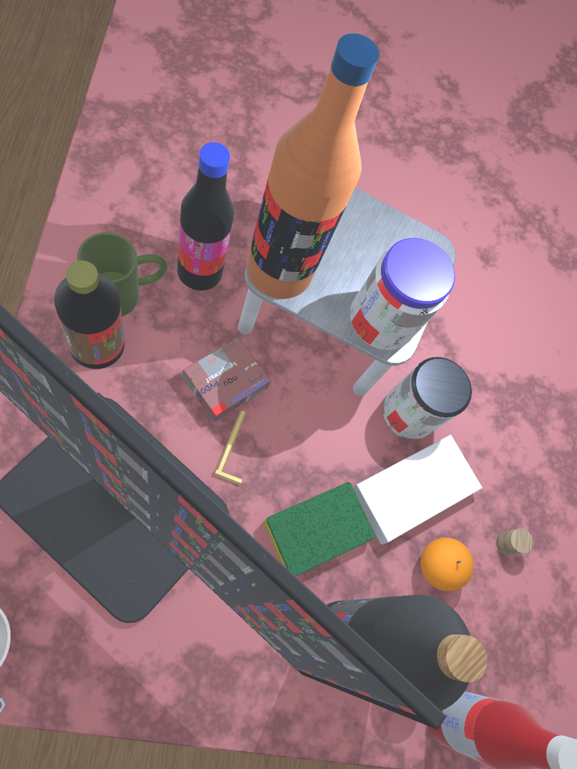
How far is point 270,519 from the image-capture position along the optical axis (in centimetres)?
73.2

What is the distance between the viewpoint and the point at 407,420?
2.537 ft

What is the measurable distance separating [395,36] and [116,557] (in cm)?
92.6

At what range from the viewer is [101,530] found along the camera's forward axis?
70.7 cm

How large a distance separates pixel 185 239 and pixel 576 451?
58.5cm

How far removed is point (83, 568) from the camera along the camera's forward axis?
0.69 meters

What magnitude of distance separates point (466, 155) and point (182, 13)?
1.622 ft

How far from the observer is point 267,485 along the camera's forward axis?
2.527ft

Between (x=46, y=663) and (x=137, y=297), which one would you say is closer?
(x=46, y=663)

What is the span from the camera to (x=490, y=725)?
0.59 m

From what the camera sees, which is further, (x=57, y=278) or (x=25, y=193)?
(x=25, y=193)

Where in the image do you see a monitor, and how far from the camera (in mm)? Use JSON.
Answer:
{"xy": [173, 517], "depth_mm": 420}

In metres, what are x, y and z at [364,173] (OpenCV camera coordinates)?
(0.113, -0.316, 0.956)

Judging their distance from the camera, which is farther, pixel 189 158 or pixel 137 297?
pixel 189 158

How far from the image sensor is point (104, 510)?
0.71 meters

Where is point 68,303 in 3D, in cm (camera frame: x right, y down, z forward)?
(-22.3, -8.2, 65.0)

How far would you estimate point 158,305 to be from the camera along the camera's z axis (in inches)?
32.33

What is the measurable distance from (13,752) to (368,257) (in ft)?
3.70

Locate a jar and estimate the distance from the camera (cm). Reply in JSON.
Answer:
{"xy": [402, 293], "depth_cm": 60.4}
